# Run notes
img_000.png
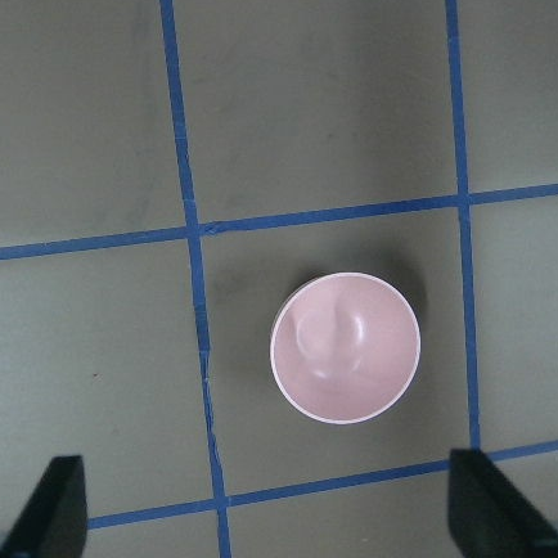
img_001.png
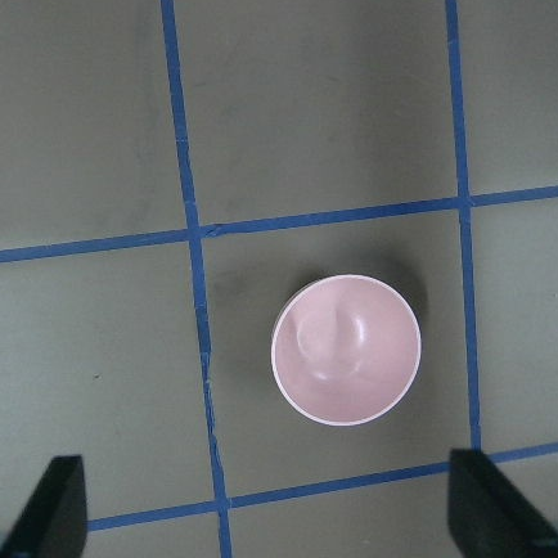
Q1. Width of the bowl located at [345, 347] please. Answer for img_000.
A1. 11.7 cm

